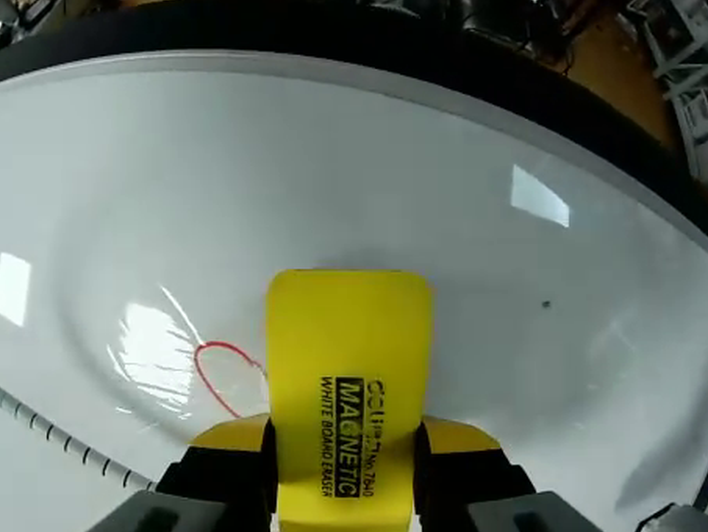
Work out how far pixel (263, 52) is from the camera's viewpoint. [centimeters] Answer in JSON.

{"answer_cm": 14.3}

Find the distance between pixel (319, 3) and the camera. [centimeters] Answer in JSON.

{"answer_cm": 15.0}

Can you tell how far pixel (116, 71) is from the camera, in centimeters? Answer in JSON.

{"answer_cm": 13.6}

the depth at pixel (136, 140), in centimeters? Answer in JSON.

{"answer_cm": 13.2}

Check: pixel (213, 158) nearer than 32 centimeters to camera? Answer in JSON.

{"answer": true}

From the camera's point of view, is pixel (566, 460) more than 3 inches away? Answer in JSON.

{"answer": true}

